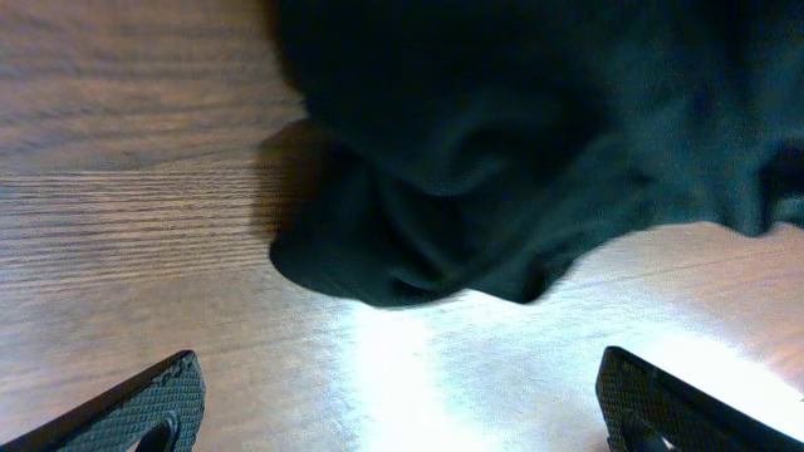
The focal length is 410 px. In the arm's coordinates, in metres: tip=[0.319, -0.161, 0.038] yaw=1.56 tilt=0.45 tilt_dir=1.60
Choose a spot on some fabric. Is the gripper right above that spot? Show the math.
Fabric: at (550, 124)
Spot straight below the gripper: (347, 290)
Error right in the image: about 0.074 m
Error up in the image: about 0.044 m
Image right, in the arm's axes = (cos(yaw), sin(yaw)) = (cos(1.56), sin(1.56)) = (0.011, 1.000)
Image up, in the arm's axes = (-sin(yaw), cos(yaw)) = (-1.000, 0.011)
Move = error right * image right + error up * image up = 0.074 * (0.011, 1.000) + 0.044 * (-1.000, 0.011) = (-0.043, 0.074) m
Goal = tip + move = (0.319, -0.161) + (-0.043, 0.074) = (0.276, -0.087) m
Distance to move = sqrt((-0.043)^2 + 0.074^2) = 0.086 m
Lined up (within 0.02 m)? 0.086 >= 0.02, so no
